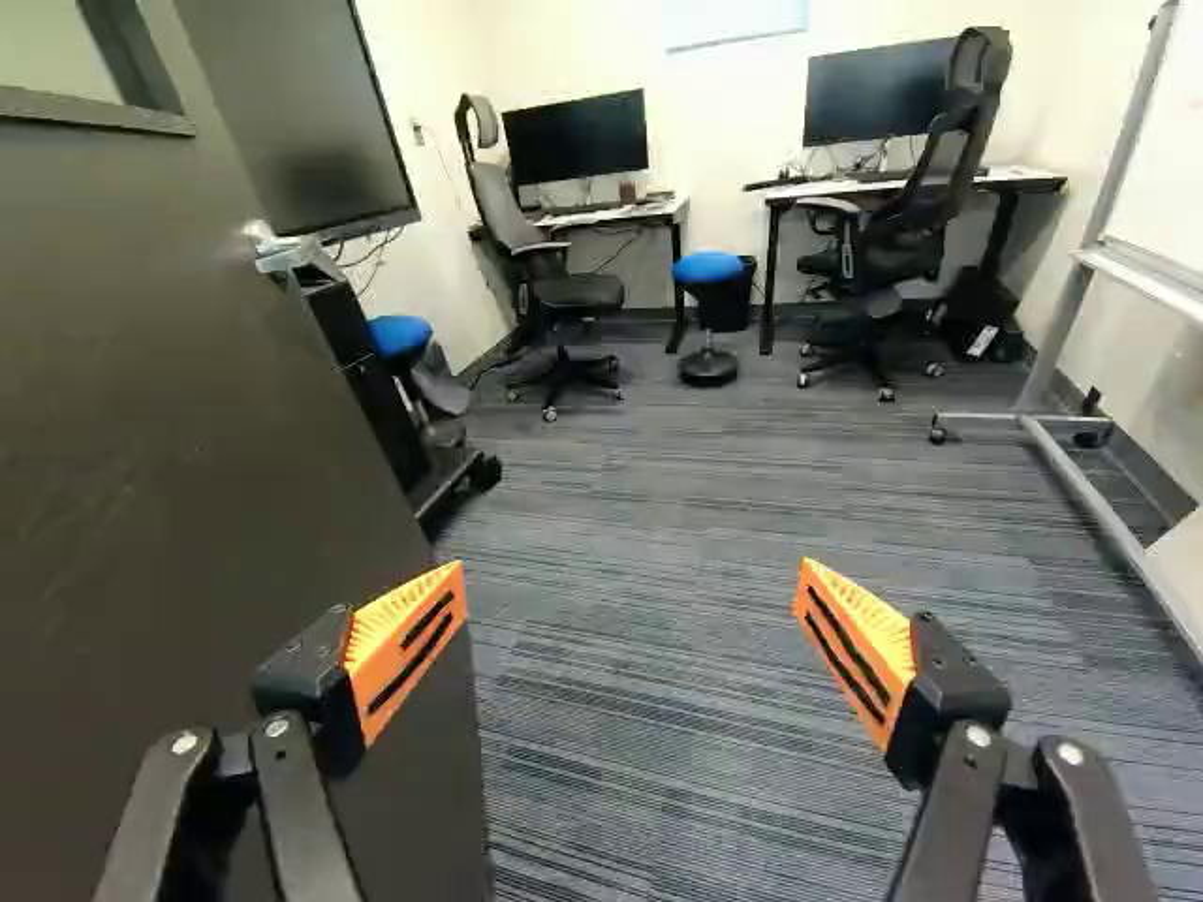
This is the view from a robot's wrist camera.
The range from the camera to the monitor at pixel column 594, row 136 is 2367mm.
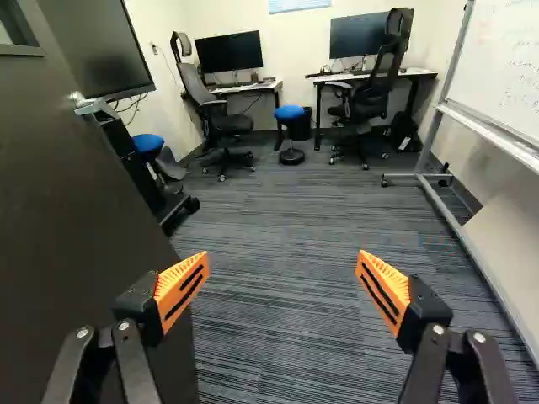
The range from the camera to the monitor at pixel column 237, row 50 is 2327mm.
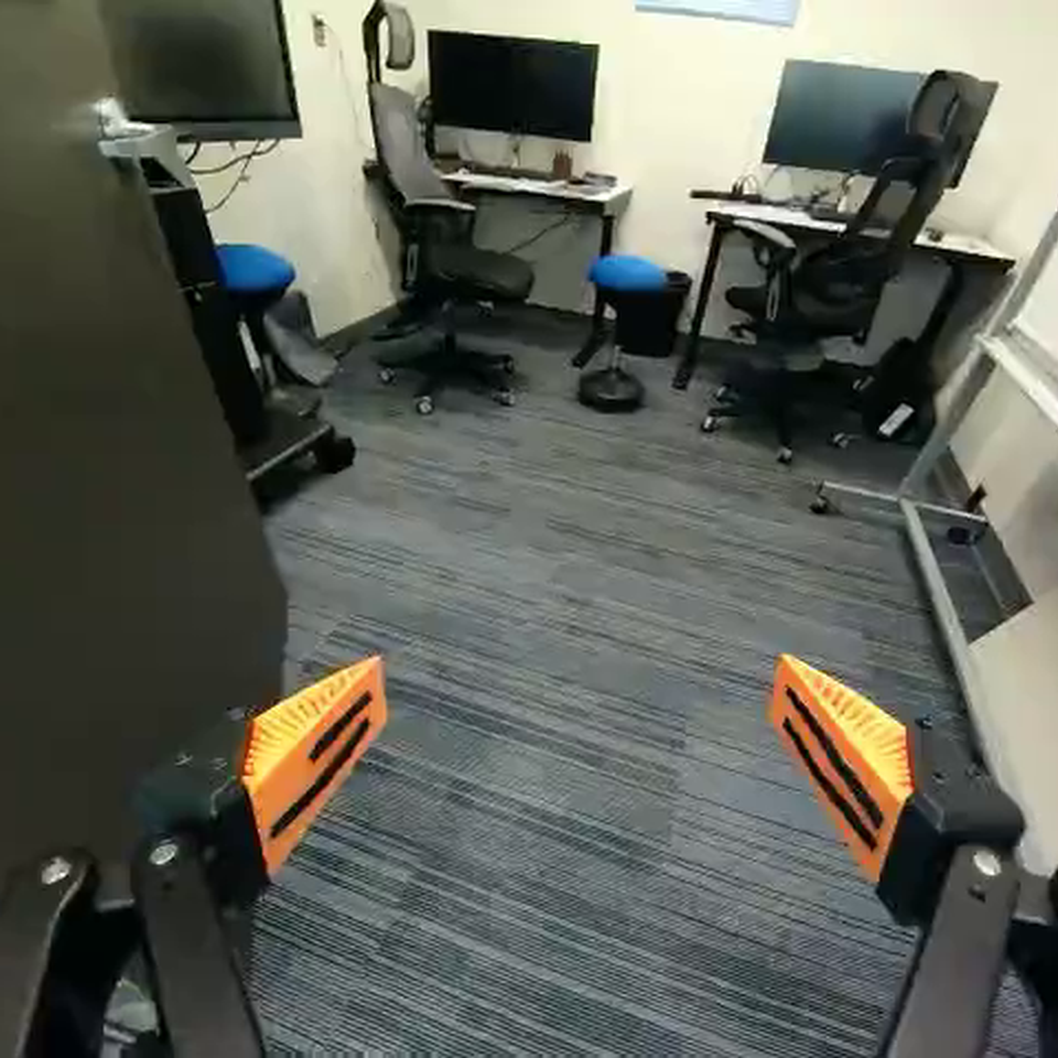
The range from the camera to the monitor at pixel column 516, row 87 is 2333mm.
